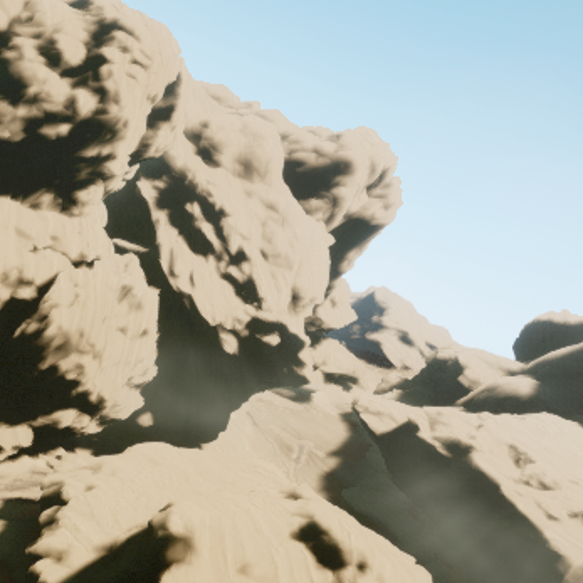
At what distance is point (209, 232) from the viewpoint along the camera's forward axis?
209ft

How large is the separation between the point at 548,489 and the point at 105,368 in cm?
4413

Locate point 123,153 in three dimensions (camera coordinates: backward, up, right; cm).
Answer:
(-4589, 1148, -1450)

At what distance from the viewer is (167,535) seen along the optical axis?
22144mm

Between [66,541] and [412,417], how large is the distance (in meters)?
44.2

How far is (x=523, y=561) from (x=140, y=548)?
121 feet

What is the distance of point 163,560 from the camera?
71.9 ft

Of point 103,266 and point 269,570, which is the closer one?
point 269,570

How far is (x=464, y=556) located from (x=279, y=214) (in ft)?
146

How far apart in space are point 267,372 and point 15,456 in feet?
92.4

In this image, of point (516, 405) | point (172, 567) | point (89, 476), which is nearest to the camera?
point (172, 567)

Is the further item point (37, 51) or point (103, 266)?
point (103, 266)

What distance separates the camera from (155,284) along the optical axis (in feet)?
191

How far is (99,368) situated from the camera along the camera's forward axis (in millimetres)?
46627

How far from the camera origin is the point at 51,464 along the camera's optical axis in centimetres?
4435

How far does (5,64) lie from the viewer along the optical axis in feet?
135

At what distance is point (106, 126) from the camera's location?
4331 centimetres

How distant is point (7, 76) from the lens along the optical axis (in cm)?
4062

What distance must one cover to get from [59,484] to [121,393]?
17752mm

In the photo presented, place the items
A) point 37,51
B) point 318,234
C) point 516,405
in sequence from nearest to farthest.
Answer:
1. point 37,51
2. point 318,234
3. point 516,405

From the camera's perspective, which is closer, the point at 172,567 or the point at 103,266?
the point at 172,567

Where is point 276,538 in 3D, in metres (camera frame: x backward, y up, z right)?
(-25.08, -12.11, -0.79)

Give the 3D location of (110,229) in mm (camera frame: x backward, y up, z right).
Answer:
(-66184, 7546, -22931)
